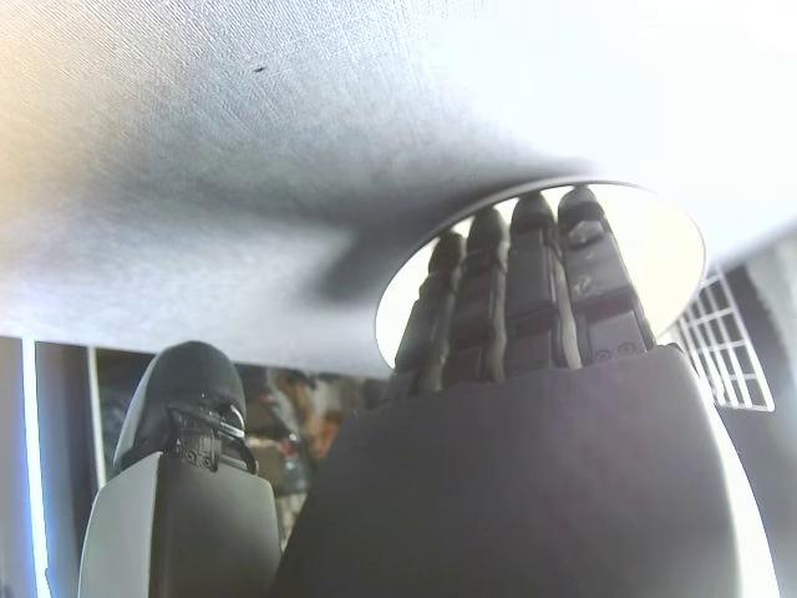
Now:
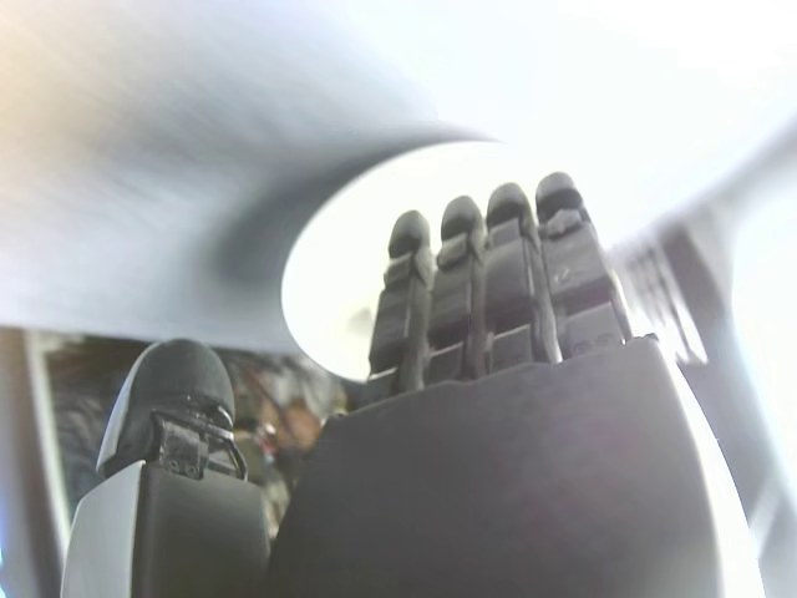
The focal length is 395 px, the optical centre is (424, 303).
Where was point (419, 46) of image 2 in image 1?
[549, 108]
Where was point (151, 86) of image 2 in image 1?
[287, 144]
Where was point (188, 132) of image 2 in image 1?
[307, 184]
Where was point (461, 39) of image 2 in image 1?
[591, 101]
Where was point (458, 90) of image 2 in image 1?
[572, 146]
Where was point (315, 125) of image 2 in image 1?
[427, 177]
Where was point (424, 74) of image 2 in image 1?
[544, 132]
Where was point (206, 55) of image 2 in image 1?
[347, 116]
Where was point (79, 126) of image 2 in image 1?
[209, 178]
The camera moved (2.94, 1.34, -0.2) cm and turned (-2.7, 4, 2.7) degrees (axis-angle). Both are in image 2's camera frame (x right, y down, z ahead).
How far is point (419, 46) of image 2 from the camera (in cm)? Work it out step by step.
Same point in image 1: (549, 108)
Lens distortion: small
With the camera's turn undone = (549, 108) rotated by (2.7, -4, -2.7) degrees = (512, 83)
Shift in x = 512 - 419 = 93 px
Pixels from centre = 512 - 424 = 88 px
Depth = (focal length × move right - pixels from centre × move ahead) / shift = (395 × 2.94 - 88 × (-0.2)) / 93 = (1161.3 - (-17.6)) / 93 = 1178.9 / 93 = 12.7 cm
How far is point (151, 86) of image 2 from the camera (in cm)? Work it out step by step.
Same point in image 1: (287, 144)
Lens distortion: too large to triangulate
Depth ≈ 10.9 cm
